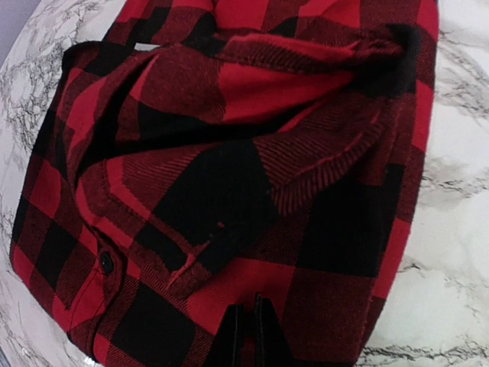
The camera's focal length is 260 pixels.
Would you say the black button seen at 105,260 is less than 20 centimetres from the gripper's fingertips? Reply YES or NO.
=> YES
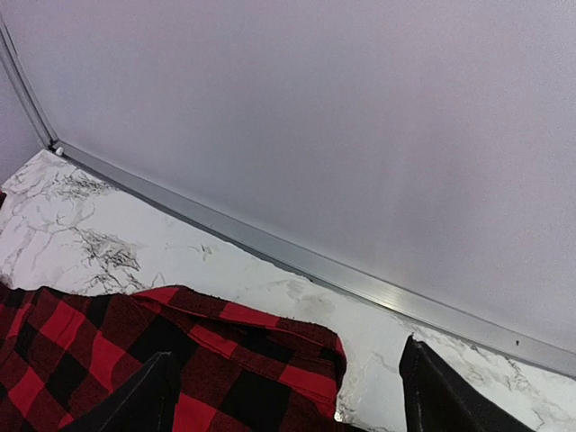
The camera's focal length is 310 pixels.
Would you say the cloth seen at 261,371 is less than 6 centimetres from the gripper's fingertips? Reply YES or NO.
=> NO
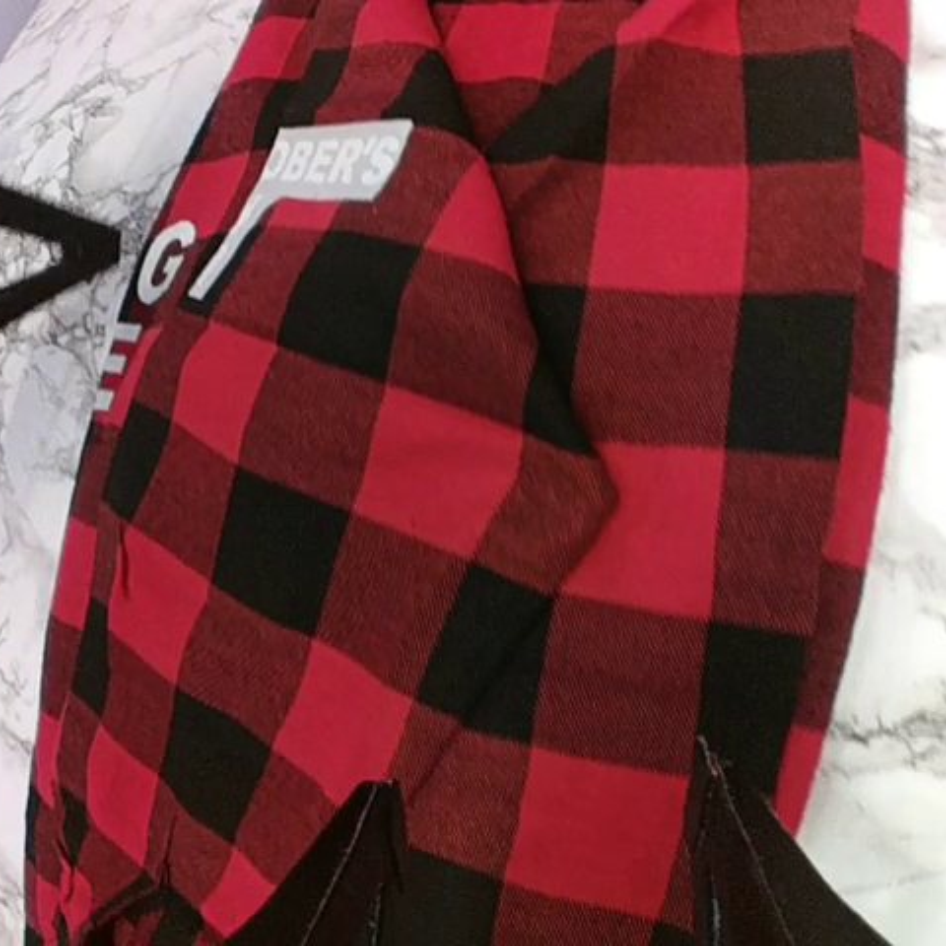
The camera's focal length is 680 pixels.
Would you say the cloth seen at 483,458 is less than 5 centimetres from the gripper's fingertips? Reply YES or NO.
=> NO
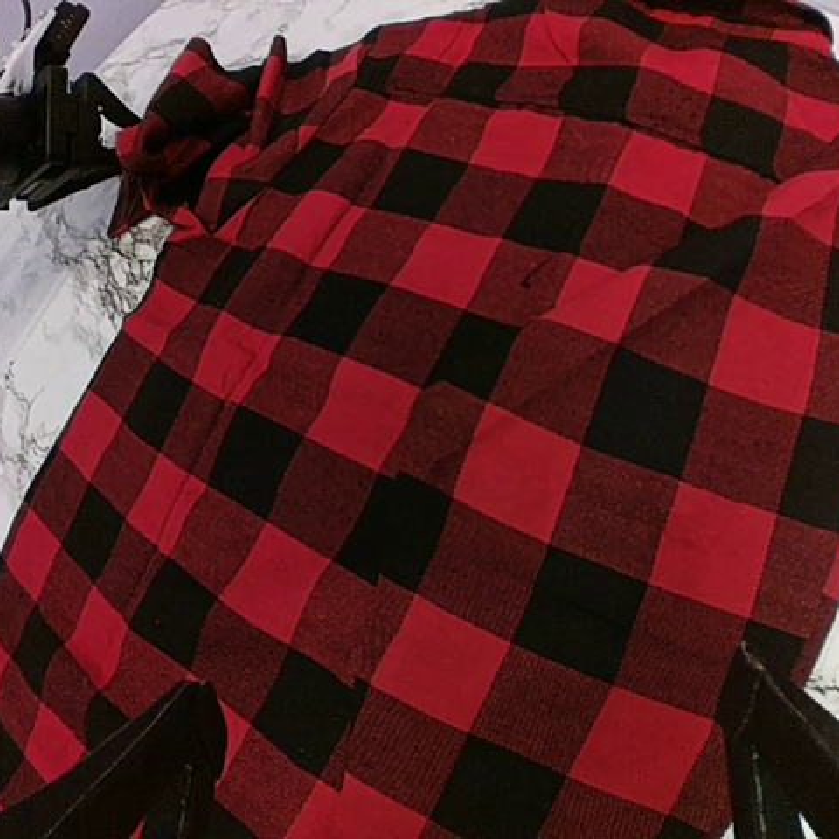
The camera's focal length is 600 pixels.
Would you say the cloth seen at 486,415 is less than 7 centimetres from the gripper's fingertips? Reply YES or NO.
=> NO
